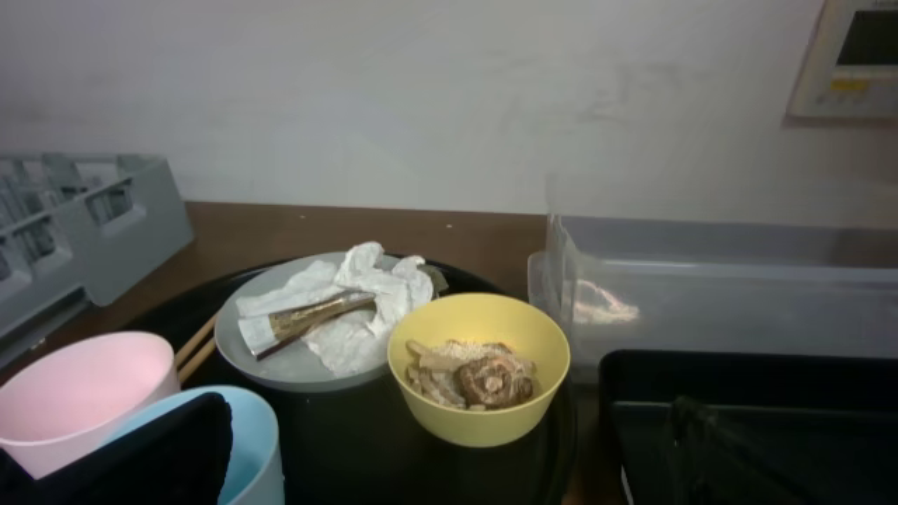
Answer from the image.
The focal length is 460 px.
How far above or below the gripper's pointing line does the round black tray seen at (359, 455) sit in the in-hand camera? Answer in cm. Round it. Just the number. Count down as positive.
16
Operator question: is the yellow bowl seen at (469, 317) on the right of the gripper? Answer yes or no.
yes
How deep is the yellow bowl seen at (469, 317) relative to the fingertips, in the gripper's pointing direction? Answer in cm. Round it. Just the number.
23
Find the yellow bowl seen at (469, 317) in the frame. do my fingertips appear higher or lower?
lower
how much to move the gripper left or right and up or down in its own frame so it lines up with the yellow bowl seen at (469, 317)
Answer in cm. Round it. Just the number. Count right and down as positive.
(2, 12)
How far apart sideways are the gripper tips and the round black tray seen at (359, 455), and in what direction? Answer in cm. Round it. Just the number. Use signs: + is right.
-5
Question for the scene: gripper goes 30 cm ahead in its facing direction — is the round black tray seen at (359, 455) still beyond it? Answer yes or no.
no
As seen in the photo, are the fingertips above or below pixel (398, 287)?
below
